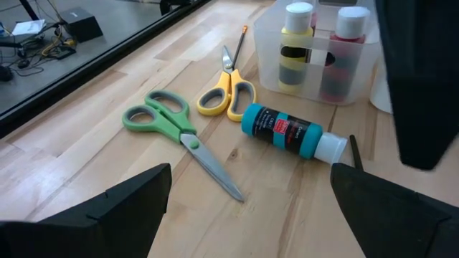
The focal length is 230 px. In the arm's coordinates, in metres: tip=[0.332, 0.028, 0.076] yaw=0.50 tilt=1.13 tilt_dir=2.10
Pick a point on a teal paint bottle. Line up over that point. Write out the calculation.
Teal paint bottle: pixel (289, 130)
Going straight down, the gripper lands at: (253, 246)
Gap right in the image ≈ 0.040 m
Gap up in the image ≈ 0.092 m
Image right, in the arm's axes = (cos(yaw), sin(yaw)) = (cos(0.50), sin(0.50)) = (0.878, 0.479)
Image up, in the arm's axes = (-sin(yaw), cos(yaw)) = (-0.479, 0.878)
Move = gap right × image right + gap up × image up = 0.040 × (0.878, 0.479) + 0.092 × (-0.479, 0.878) = (-0.009, 0.100) m
Goal = tip + move = (0.332, 0.028) + (-0.009, 0.100) = (0.323, 0.128) m
Distance to move = √((-0.009)² + 0.100²) = 0.100 m
Already lined up (within 0.02 m)? 0.100 ≥ 0.02, so no
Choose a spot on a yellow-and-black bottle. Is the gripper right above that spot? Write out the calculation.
Yellow-and-black bottle: pixel (295, 46)
Going straight down, the gripper lands at: (253, 246)
Gap right in the image ≈ 0.058 m
Gap up in the image ≈ 0.180 m
Image right, in the arm's axes = (cos(yaw), sin(yaw)) = (cos(0.50), sin(0.50)) = (0.878, 0.479)
Image up, in the arm's axes = (-sin(yaw), cos(yaw)) = (-0.479, 0.878)
Move = gap right × image right + gap up × image up = 0.058 × (0.878, 0.479) + 0.180 × (-0.479, 0.878) = (-0.035, 0.186) m
Goal = tip + move = (0.332, 0.028) + (-0.035, 0.186) = (0.297, 0.214) m
Distance to move = √((-0.035)² + 0.186²) = 0.189 m
Lined up (within 0.02 m)? 0.189 ≥ 0.02, so no
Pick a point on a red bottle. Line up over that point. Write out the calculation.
Red bottle: pixel (341, 54)
Going straight down, the gripper lands at: (253, 246)
Gap right in the image ≈ 0.100 m
Gap up in the image ≈ 0.156 m
Image right, in the arm's axes = (cos(yaw), sin(yaw)) = (cos(0.50), sin(0.50)) = (0.878, 0.479)
Image up, in the arm's axes = (-sin(yaw), cos(yaw)) = (-0.479, 0.878)
Move = gap right × image right + gap up × image up = 0.100 × (0.878, 0.479) + 0.156 × (-0.479, 0.878) = (0.013, 0.185) m
Goal = tip + move = (0.332, 0.028) + (0.013, 0.185) = (0.345, 0.213) m
Distance to move = √(0.013² + 0.185²) = 0.185 m
Already lined up (within 0.02 m)? 0.185 ≥ 0.02, so no
